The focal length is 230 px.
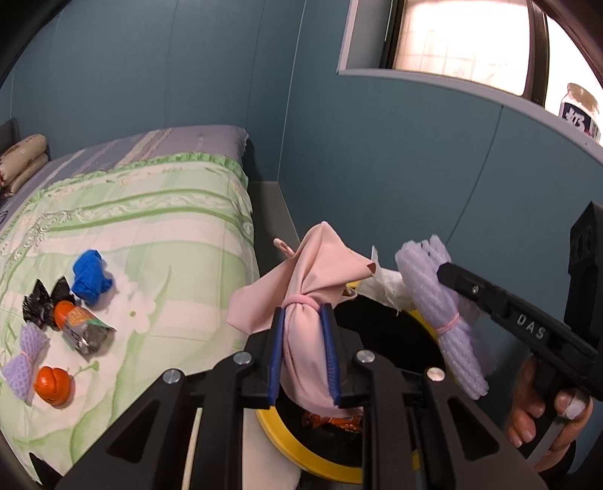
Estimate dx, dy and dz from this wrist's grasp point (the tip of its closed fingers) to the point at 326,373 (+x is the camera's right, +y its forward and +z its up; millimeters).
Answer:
(11, -41, -15)

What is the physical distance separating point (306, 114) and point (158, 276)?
1.080 meters

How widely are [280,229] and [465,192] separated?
108.0 cm

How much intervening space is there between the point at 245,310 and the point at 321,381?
83 mm

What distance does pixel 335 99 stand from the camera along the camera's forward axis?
2.304 ft

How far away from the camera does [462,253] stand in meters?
0.318

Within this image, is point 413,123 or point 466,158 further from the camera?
point 413,123

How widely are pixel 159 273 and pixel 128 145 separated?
49.41 inches

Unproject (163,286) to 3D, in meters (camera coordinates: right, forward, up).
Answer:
(-0.193, 0.282, -0.042)

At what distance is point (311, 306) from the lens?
4.53 inches

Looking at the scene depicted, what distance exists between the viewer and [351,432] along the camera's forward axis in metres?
0.330

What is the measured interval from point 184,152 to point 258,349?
1.001 metres

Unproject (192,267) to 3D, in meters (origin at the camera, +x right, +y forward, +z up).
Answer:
(-0.162, 0.319, -0.016)

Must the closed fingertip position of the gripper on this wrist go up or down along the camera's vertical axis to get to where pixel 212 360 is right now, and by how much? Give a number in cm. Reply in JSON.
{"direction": "down", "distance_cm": 8.4}

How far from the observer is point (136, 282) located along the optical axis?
0.927ft

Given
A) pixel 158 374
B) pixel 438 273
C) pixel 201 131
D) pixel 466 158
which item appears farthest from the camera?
pixel 201 131

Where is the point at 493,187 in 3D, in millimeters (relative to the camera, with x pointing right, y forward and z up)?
(283, 244, 102)

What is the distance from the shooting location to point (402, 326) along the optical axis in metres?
0.318

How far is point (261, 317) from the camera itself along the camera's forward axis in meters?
0.153

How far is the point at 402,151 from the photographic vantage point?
0.439m

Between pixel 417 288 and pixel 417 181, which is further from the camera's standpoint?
pixel 417 181

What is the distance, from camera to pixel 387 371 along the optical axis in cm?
6.9

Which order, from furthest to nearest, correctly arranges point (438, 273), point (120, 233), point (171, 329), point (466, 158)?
point (120, 233) → point (466, 158) → point (171, 329) → point (438, 273)

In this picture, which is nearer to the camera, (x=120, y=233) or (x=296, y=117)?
(x=120, y=233)

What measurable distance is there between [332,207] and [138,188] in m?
0.638

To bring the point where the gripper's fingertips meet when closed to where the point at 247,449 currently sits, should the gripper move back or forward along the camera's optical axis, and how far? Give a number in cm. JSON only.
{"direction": "forward", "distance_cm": 4.1}

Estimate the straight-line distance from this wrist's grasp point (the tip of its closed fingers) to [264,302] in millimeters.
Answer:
36
